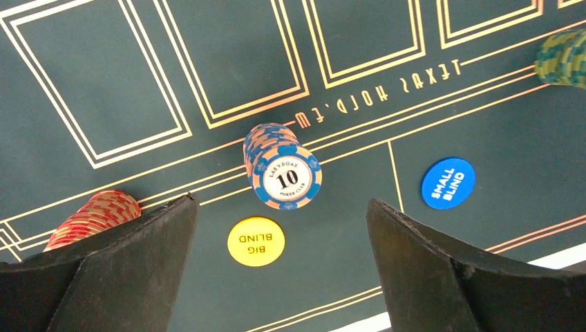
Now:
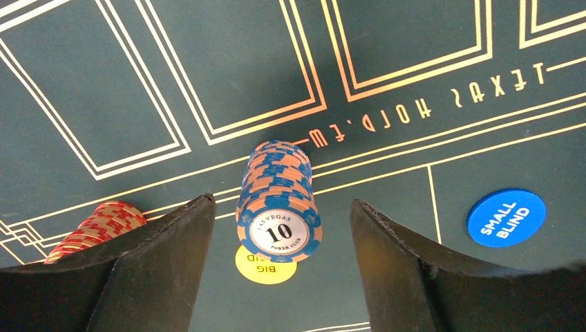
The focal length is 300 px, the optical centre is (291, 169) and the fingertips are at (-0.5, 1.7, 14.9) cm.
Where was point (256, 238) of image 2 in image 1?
[268, 186]
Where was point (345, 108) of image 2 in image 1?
[323, 94]
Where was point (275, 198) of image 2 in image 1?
[285, 146]
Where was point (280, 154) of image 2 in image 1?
[276, 128]
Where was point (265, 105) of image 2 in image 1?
[259, 92]
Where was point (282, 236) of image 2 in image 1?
[290, 182]
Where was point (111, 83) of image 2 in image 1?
[122, 72]
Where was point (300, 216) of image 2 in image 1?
[304, 162]
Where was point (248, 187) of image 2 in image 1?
[257, 147]
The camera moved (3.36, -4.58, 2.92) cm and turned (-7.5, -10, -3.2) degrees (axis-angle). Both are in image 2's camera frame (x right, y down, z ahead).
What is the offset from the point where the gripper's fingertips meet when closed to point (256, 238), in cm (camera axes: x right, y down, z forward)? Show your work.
Match in image 1: (268, 186)
Lens distortion: small
Without the rotation = (268, 186) rotated by (7.5, 10, 3.2) degrees = (321, 147)
Disparity in y = 147 - 238 = -91 px
Pixels from centre = 147 - 169 = -22 px
Depth = (focal length × move down - pixels from centre × move ahead) / disparity = (300 × (-4.58) - (-22) × 2.92) / (-91) = (-1374 - (-64.24)) / (-91) = -1309.76 / (-91) = 14.4 cm
Right of the camera = (x - centre x) × depth / focal length = (256 - 291) × 14.4 / 300 = -1.7 cm
Down from the camera = (y - centre y) × depth / focal length = (238 - 169) × 14.4 / 300 = 3.3 cm
From the fingertips = (right, down, depth) - fingertips = (-1.7, 3.3, 14.4) - (-0.5, 1.7, 14.9) = (-1.2, 1.6, -0.5) cm
Between the fingers? yes
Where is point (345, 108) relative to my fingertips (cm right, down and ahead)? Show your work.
Match in image 1: (323, 94)
Lens distortion: small
Without the rotation = (323, 94) rotated by (7.5, 10, 3.2) degrees = (386, 50)
Disparity in y = 50 - 108 = -58 px
Pixels from centre = 50 - 169 = -119 px
Depth = (focal length × move down - pixels from centre × move ahead) / disparity = (300 × (-4.58) - (-119) × 2.92) / (-58) = (-1374 - (-347.48)) / (-58) = -1026.52 / (-58) = 17.7 cm
Right of the camera = (x - centre x) × depth / focal length = (345 - 291) × 17.7 / 300 = 3.2 cm
Down from the camera = (y - centre y) × depth / focal length = (108 - 169) × 17.7 / 300 = -3.6 cm
From the fingertips = (right, down, depth) - fingertips = (3.2, -3.6, 17.7) - (-0.5, 1.7, 14.9) = (3.7, -5.3, 2.8) cm
Between the fingers? no
